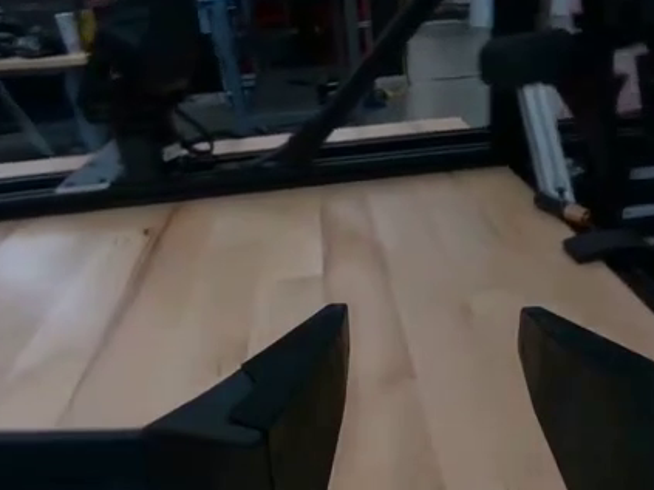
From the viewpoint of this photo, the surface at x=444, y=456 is 22 centimetres away.
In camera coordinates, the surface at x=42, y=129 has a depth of 266 centimetres.
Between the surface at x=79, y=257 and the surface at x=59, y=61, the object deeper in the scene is the surface at x=59, y=61.
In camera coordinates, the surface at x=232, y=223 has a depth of 45 centimetres.
